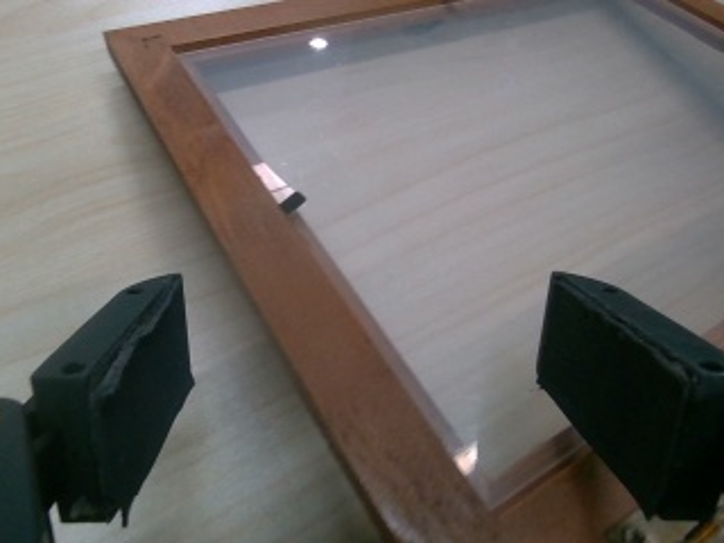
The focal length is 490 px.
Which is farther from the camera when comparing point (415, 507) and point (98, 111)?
point (98, 111)

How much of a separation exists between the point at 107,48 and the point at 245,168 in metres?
0.08

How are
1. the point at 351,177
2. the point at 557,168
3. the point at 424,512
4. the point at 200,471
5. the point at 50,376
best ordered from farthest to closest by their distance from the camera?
1. the point at 557,168
2. the point at 351,177
3. the point at 200,471
4. the point at 424,512
5. the point at 50,376

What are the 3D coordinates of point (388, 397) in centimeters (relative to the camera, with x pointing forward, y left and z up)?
(9.0, -0.5, -2.3)

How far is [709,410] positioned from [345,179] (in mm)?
124

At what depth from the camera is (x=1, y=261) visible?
0.411 ft

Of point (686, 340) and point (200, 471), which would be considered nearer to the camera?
point (686, 340)

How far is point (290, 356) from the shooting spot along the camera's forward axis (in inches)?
3.57

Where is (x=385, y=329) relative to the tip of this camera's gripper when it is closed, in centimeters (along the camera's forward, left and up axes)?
(3.4, -0.7, -1.1)

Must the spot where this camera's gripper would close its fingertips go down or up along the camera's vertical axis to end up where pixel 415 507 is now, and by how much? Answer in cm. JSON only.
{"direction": "down", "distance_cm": 3.3}

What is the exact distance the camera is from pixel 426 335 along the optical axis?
14.9 cm

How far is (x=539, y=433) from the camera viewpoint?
14.4cm

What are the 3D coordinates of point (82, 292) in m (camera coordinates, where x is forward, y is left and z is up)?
(0.127, 0.077, -0.006)

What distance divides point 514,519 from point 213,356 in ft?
0.27

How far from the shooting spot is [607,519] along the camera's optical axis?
8.7cm

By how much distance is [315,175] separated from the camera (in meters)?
0.17

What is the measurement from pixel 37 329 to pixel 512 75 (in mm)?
206

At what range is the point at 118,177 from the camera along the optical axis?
0.15 m

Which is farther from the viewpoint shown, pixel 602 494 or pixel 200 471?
pixel 200 471

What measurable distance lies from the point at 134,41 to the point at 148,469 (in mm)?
143

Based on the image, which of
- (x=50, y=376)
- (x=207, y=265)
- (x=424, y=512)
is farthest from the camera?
(x=207, y=265)

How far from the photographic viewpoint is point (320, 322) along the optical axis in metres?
0.10

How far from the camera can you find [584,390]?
8.9cm

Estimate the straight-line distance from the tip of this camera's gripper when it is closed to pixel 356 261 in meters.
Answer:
0.04

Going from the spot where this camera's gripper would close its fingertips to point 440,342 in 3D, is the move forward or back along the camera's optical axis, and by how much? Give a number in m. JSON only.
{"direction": "forward", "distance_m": 0.036}

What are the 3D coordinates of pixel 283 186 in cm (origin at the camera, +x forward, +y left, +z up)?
(15.7, 2.6, 2.8)

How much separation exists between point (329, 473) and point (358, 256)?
6.5 centimetres
